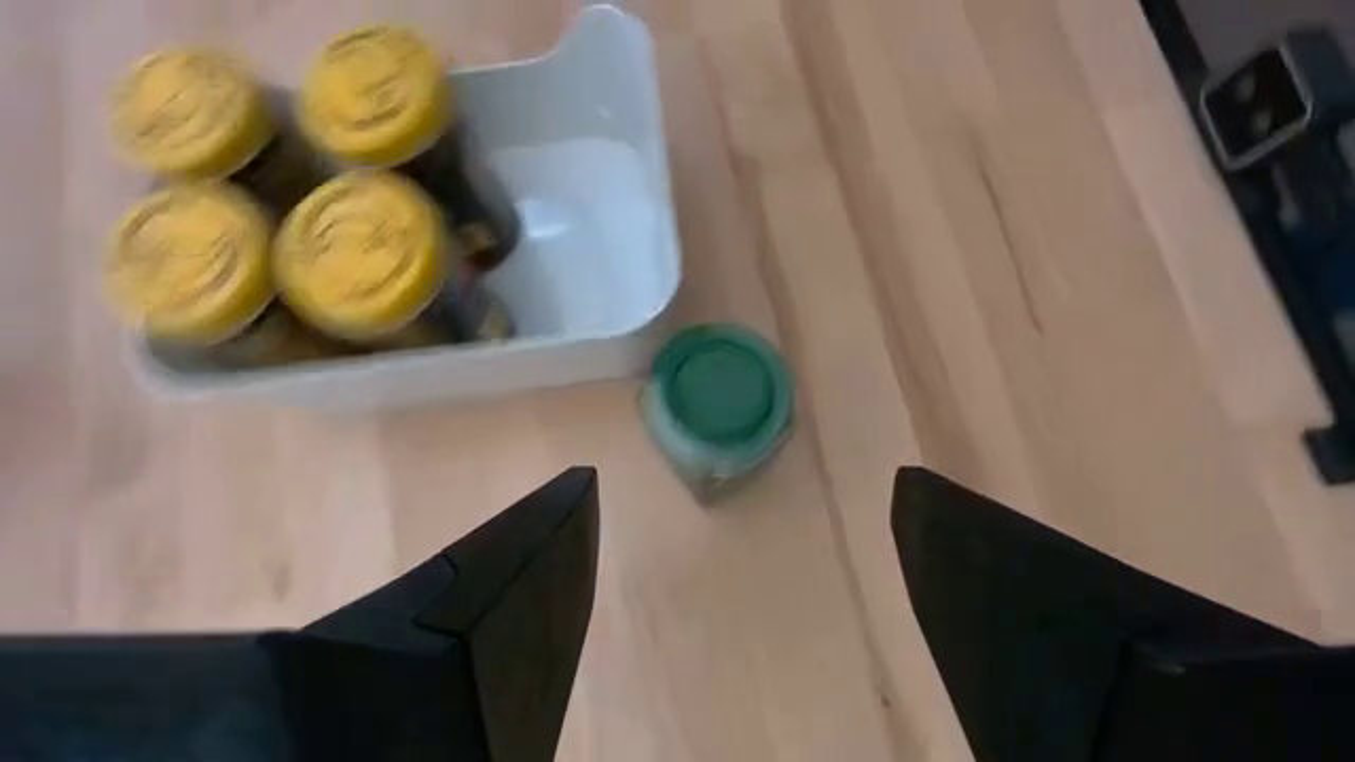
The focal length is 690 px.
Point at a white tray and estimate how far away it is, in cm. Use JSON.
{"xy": [562, 109], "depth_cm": 32.0}
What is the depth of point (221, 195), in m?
0.216
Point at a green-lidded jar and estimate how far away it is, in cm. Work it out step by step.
Location: (716, 398)
Edge pixels: (670, 340), (765, 459)
Apparent size = √((765 - 670)² + (459 - 340)²) = 152 px
Physical size ≈ 4.5 cm
Distance = focal length · physical size / apparent size = 690 · 4.5 / 152 = 20.4 cm
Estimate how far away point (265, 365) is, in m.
0.244
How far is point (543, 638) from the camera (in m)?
0.076
